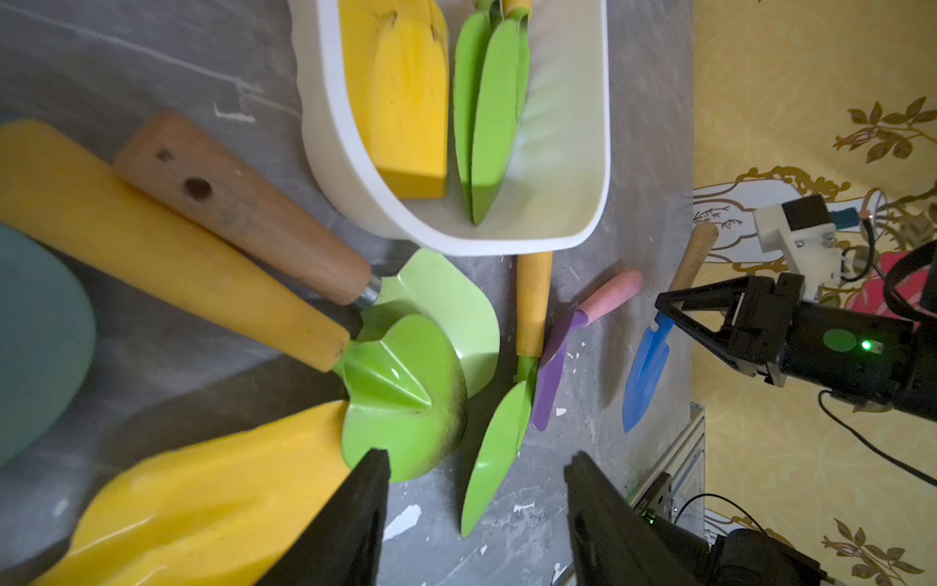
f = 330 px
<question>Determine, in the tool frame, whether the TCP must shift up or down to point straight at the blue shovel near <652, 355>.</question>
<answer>Down</answer>
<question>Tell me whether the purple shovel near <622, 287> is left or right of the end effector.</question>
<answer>Right</answer>
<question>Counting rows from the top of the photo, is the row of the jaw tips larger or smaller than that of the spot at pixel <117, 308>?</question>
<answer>Larger</answer>
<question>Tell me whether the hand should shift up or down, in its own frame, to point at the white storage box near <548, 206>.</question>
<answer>Up</answer>
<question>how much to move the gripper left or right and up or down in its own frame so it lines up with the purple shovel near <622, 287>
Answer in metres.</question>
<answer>0.146 m to the right / 0.055 m down</answer>
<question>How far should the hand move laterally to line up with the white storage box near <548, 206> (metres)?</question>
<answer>0.050 m to the right</answer>
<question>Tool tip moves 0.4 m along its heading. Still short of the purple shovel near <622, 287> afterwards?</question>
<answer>No</answer>
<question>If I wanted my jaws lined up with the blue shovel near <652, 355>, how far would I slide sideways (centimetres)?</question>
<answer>19.2 cm to the right</answer>
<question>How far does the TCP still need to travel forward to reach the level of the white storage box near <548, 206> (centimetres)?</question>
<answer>Roughly 14.4 cm</answer>
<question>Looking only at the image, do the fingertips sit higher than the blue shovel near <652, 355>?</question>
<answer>No</answer>
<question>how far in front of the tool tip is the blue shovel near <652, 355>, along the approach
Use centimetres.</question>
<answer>Roughly 21.3 cm</answer>
